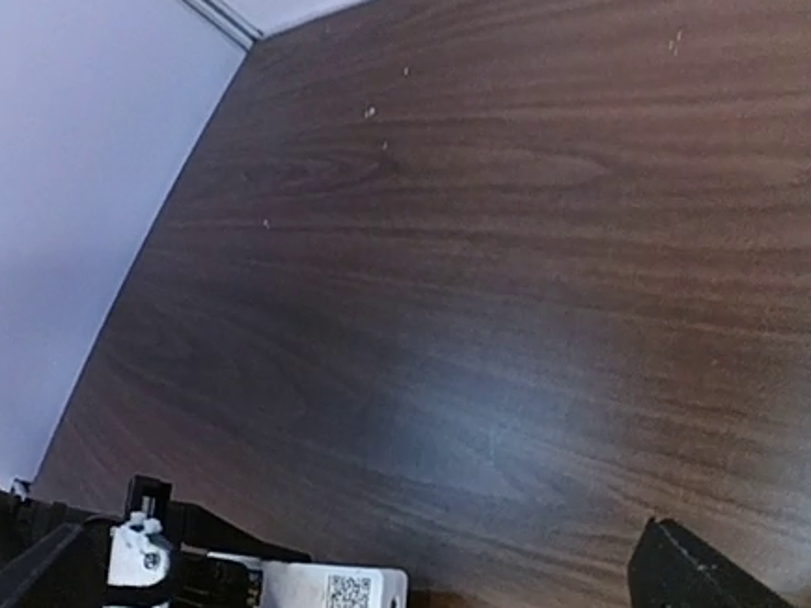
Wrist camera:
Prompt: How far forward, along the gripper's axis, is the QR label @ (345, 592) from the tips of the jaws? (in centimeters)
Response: 12 cm

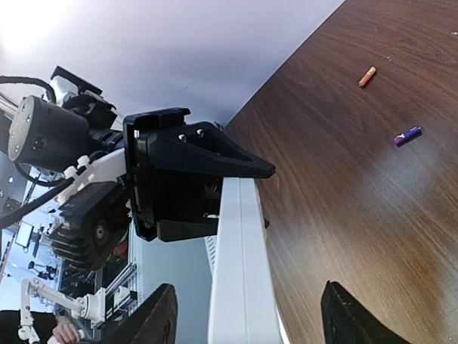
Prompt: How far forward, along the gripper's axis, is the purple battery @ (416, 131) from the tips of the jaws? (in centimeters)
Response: 24 cm

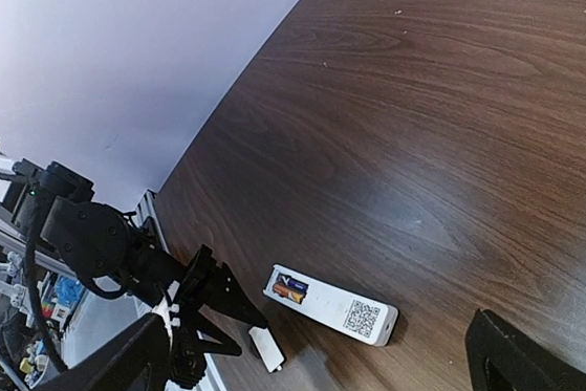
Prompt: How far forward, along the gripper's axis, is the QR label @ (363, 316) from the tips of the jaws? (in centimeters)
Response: 13 cm

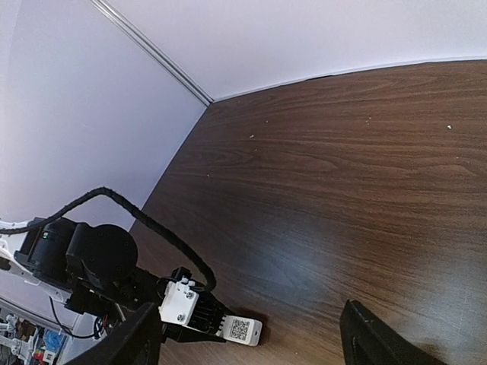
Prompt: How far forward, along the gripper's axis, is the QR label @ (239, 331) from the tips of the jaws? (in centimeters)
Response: 13 cm

